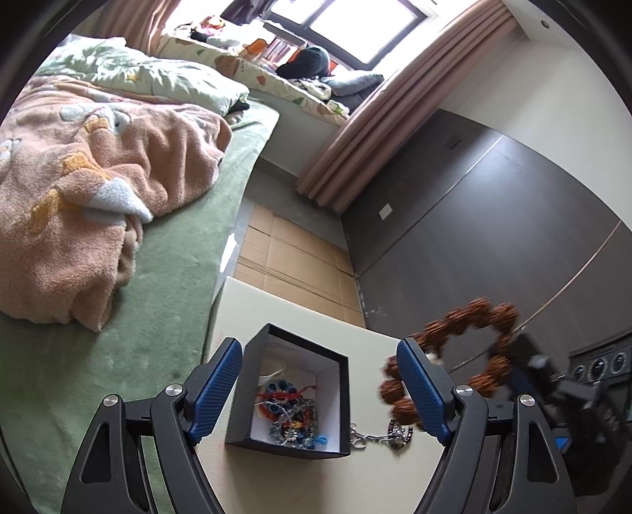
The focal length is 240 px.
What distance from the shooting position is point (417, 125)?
51.18 inches

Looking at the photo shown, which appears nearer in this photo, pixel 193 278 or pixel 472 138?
pixel 193 278

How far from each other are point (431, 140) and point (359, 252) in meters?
0.879

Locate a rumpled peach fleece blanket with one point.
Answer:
(91,190)

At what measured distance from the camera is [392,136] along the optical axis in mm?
1352

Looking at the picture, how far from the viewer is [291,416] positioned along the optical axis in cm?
21.8

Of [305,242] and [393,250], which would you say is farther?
[305,242]

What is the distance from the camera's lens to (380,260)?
128.6 centimetres

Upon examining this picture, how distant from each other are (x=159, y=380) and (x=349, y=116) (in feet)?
5.472

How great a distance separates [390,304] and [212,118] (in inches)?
39.93

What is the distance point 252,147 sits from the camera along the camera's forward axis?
63.3cm

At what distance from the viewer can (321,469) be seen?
20.3 centimetres

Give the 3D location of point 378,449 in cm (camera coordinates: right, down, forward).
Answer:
(8.1, 23.6, 26.0)

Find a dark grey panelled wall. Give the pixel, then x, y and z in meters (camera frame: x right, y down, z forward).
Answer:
[493, 222], at (0.693, -0.210, 0.763)

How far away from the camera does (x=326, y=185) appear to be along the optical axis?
1.575 meters

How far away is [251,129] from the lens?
75.1 centimetres

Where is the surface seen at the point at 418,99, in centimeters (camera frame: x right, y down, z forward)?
(63.2, -110.7, 113.9)

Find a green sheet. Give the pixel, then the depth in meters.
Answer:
(166,284), 0.236 meters

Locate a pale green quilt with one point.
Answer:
(157, 75)

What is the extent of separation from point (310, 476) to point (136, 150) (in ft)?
1.474

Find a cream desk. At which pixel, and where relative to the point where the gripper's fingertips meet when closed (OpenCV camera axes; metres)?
(244, 309), offset (-0.090, 0.007, 0.158)

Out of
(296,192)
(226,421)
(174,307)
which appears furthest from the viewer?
(296,192)

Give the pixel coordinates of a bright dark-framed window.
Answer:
[340,27]
